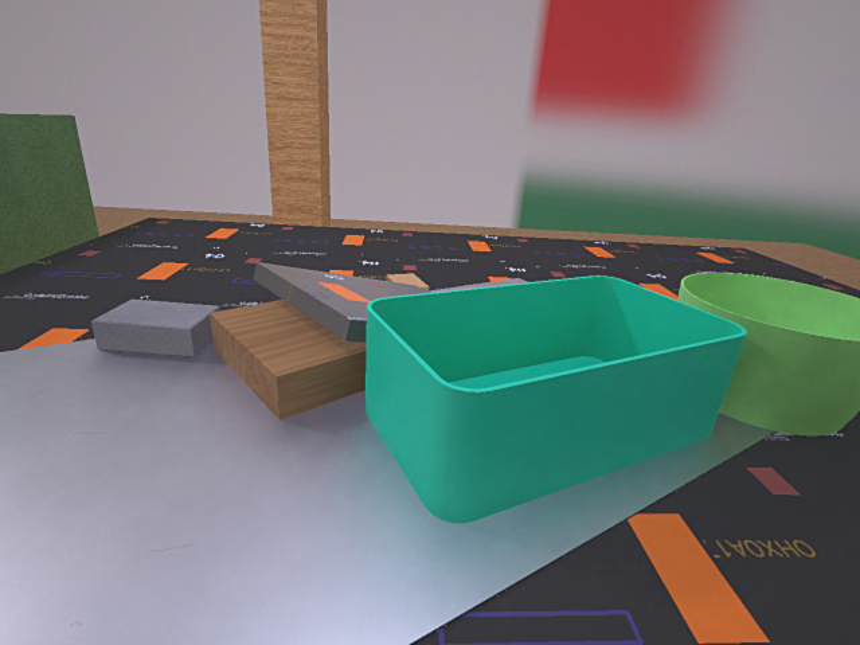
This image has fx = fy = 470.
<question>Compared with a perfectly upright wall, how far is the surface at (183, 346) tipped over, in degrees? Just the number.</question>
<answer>0</answer>
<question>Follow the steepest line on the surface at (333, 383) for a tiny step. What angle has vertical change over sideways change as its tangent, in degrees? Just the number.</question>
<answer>90</answer>
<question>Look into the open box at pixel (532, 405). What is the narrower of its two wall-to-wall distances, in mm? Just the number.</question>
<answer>119</answer>
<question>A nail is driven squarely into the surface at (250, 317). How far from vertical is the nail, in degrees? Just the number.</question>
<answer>0</answer>
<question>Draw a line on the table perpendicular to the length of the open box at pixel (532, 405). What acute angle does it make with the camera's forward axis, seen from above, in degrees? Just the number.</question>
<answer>27</answer>
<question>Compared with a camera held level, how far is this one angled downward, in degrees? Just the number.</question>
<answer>23</answer>
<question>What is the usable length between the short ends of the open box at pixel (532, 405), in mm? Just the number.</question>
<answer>212</answer>
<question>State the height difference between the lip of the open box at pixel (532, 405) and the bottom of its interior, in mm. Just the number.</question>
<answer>73</answer>
